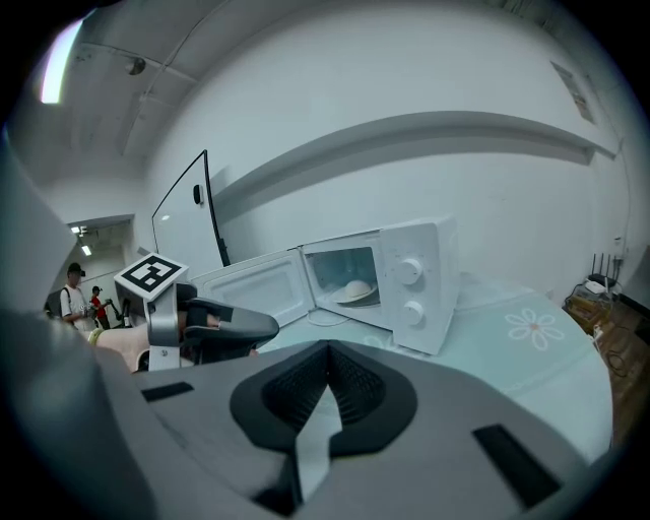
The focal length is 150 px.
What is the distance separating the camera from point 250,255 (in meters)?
1.047

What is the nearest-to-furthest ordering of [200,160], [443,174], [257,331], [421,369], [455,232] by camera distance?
1. [421,369]
2. [257,331]
3. [455,232]
4. [443,174]
5. [200,160]

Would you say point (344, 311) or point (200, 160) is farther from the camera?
point (200, 160)

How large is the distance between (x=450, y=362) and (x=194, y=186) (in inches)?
50.30

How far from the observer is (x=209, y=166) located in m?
0.834

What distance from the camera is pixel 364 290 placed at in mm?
470

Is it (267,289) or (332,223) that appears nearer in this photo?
(267,289)

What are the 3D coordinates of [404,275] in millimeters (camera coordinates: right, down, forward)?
(125, 22, 229)

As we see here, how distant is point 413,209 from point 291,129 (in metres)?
0.738

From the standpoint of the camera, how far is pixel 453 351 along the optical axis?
0.766 ft

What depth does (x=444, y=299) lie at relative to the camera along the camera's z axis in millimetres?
226

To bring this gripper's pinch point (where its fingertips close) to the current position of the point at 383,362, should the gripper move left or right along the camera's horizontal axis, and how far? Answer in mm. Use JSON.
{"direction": "right", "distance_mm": 37}

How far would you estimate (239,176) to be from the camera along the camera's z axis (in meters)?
0.776

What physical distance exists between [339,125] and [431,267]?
2.400 ft

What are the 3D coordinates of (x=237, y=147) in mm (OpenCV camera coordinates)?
(-553, -707, 741)

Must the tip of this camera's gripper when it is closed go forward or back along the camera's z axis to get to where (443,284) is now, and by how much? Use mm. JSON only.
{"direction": "forward", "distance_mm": 107}

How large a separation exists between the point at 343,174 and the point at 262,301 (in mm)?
724

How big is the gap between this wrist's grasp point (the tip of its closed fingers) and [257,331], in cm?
9.3

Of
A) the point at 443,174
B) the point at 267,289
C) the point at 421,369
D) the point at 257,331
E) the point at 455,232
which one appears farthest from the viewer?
the point at 443,174

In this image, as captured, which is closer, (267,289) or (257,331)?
(257,331)

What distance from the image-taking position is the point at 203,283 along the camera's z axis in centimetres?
35.9

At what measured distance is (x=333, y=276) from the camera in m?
0.635

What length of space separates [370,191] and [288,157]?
470mm

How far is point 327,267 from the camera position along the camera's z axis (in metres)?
0.611

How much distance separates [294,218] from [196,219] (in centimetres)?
62.2

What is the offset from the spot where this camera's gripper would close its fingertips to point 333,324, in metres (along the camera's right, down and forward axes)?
(0.029, 0.144, 0.353)

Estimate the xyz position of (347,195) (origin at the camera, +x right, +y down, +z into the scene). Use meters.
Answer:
(0.112, -0.350, 0.768)
